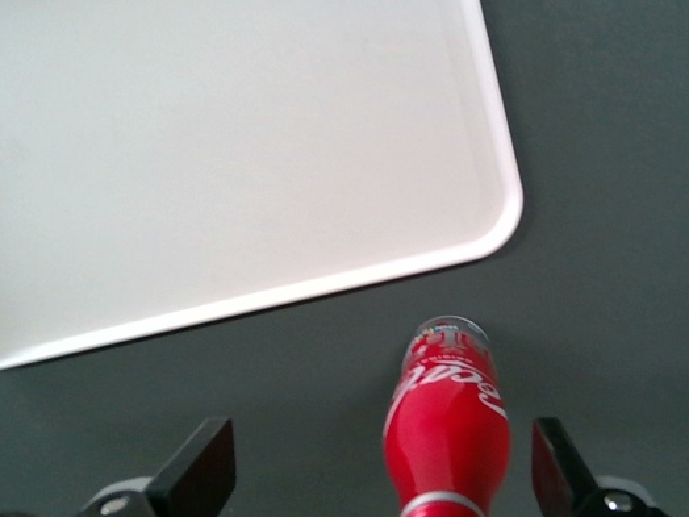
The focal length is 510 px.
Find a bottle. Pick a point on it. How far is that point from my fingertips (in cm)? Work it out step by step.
Where the fingertips would meet: pixel (377, 427), depth ~ 15.5 cm
Bottle: pixel (446, 430), depth ~ 17.3 cm
Forward = object depth - fingertip depth = 17.3 - 15.5 = 1.8 cm
Right of the fingertips ~ 2.2 cm
Down from the fingertips ~ 0.7 cm
Straight-line distance = sqrt(forward**2 + right**2 + down**2) = sqrt(1.8**2 + 2.2**2 + 0.7**2) = 2.9 cm
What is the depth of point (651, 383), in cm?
31.1
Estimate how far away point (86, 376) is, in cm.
33.3
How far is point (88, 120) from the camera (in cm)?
31.3
